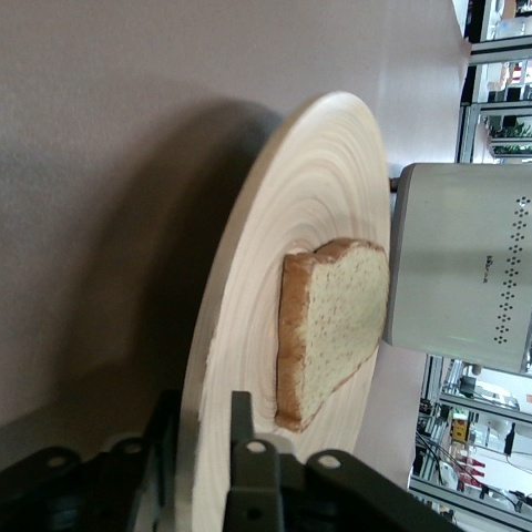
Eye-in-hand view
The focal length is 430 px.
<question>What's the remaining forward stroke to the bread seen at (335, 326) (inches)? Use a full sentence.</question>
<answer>To be level with the bread seen at (335, 326), the gripper must still advance 4.6 in.</answer>
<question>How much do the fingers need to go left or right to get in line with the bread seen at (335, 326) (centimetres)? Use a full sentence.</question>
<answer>The lateral move that lines the hand up with the bread seen at (335, 326) is 7.7 cm to the right.</answer>
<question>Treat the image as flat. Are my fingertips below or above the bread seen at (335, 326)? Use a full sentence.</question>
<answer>In the image, the fingertips are below the bread seen at (335, 326).</answer>
